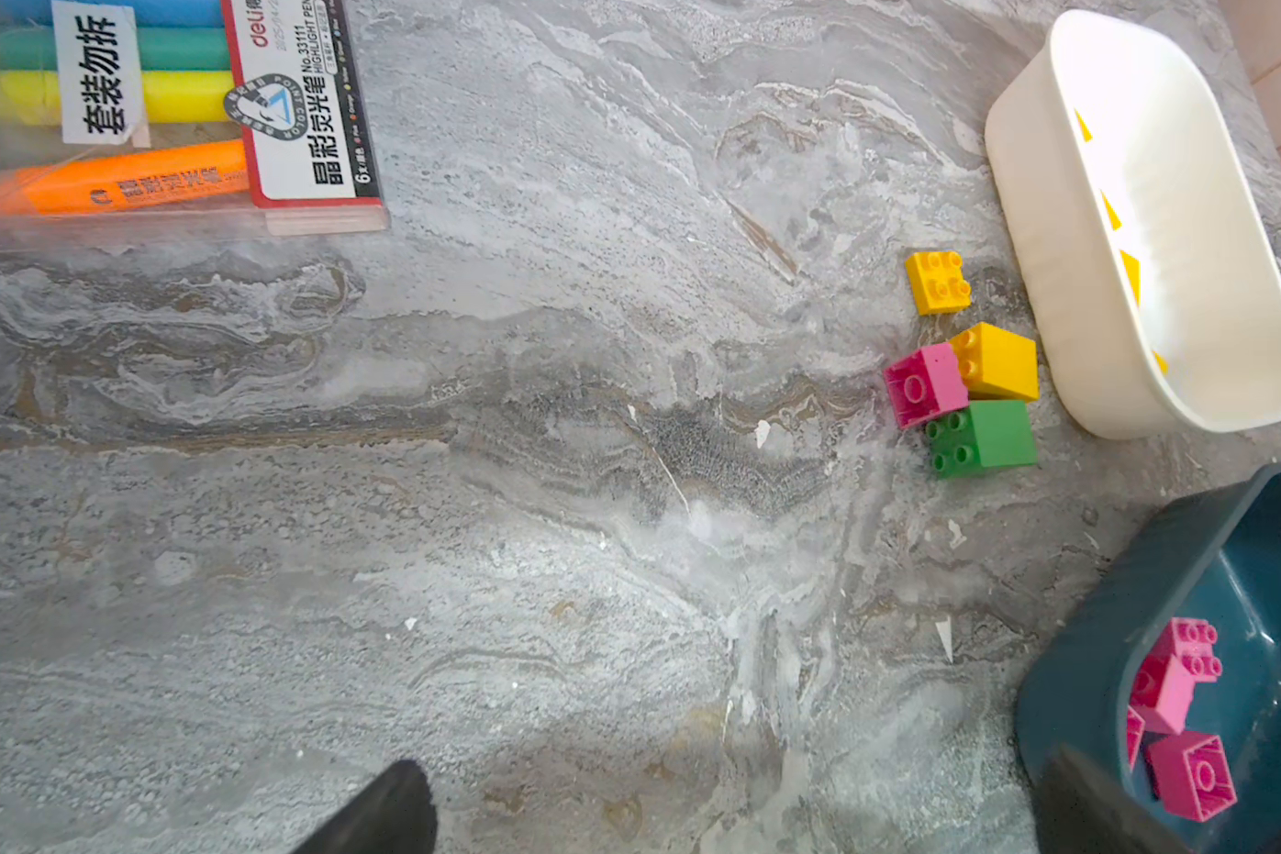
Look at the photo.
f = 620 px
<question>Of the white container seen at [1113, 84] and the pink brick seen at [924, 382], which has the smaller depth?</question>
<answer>pink brick</answer>
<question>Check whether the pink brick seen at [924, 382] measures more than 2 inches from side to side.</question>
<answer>nope</answer>
